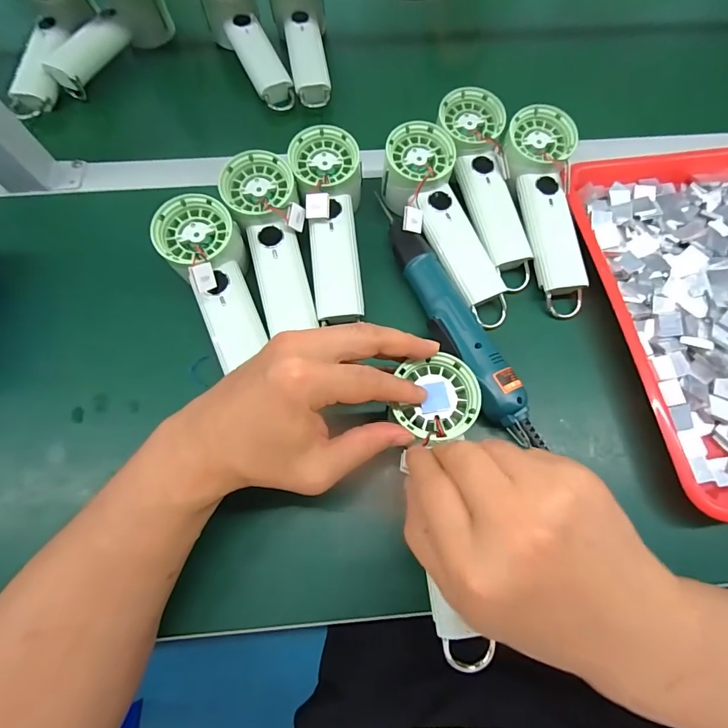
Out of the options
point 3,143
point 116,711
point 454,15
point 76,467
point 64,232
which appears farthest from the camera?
point 454,15

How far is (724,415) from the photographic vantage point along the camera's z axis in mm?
307

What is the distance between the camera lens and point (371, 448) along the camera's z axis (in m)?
0.246

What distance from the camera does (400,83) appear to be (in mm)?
1156

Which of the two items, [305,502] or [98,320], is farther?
[98,320]

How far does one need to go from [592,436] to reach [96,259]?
1.701ft

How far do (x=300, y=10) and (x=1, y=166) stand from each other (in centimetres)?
36.3

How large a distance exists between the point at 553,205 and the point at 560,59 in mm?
1160

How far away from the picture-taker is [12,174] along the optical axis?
0.394 meters

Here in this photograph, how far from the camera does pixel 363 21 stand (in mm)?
1010

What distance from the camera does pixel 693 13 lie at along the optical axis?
0.961 meters

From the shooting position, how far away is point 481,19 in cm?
107.1

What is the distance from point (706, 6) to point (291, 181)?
53.19 inches

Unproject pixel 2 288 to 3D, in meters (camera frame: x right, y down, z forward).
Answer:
(-0.331, -0.070, 0.382)

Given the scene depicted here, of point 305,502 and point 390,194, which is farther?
point 390,194

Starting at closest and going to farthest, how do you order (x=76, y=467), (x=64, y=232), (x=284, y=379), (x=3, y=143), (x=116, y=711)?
(x=284, y=379) → (x=116, y=711) → (x=76, y=467) → (x=3, y=143) → (x=64, y=232)

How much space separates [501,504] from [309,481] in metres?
0.107

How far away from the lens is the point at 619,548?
169 millimetres

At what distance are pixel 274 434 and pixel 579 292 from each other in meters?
0.295

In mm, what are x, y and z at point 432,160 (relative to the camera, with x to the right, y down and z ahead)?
(64, -188, 358)

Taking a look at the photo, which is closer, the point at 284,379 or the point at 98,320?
the point at 284,379

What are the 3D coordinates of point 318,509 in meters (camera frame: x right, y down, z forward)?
(-0.036, 0.117, 0.329)

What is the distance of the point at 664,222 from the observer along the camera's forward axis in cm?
36.3
